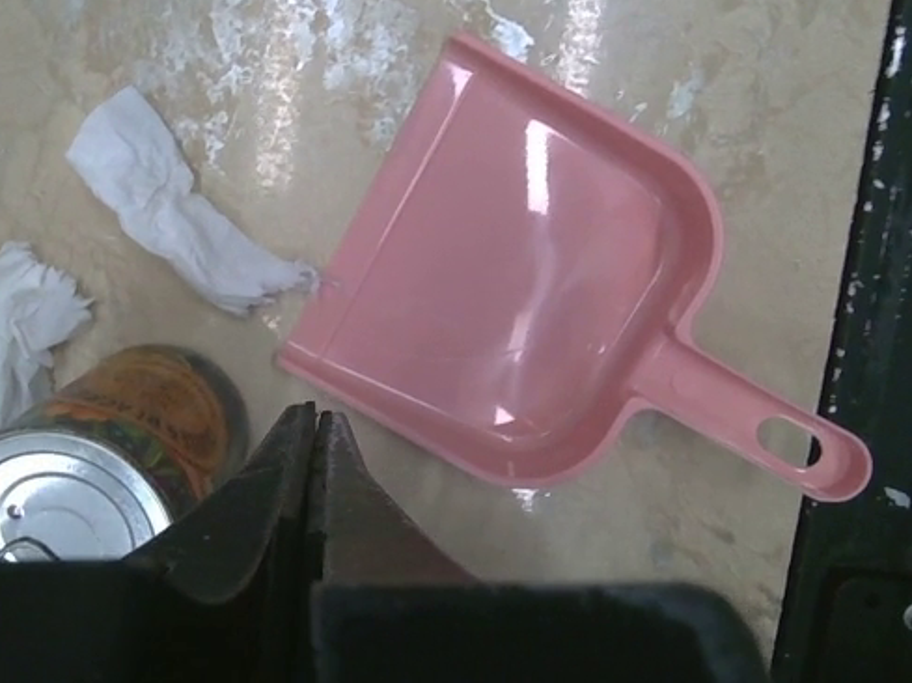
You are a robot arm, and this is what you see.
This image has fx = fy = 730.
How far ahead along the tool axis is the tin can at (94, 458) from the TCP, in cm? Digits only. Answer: 1.9
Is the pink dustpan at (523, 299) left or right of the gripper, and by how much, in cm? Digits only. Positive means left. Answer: -7.5
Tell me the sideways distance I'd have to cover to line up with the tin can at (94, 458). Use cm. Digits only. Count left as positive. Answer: 6.2
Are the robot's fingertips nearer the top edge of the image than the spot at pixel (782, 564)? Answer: yes
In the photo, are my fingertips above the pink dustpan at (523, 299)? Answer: no
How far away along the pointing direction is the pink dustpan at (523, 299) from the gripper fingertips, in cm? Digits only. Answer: 11.4
